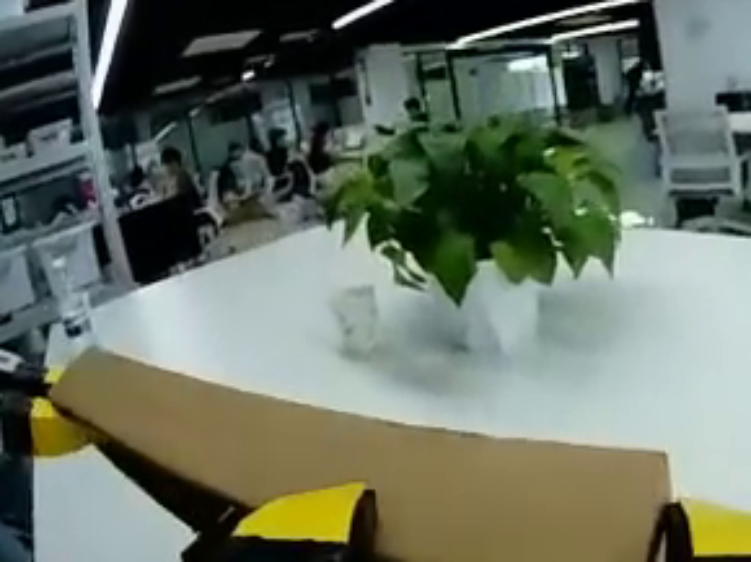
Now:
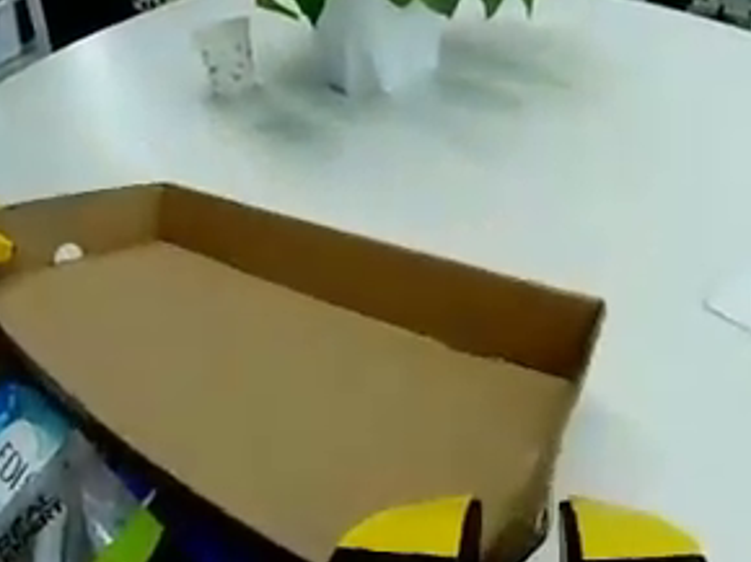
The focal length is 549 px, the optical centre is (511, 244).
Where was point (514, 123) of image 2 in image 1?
[610, 362]
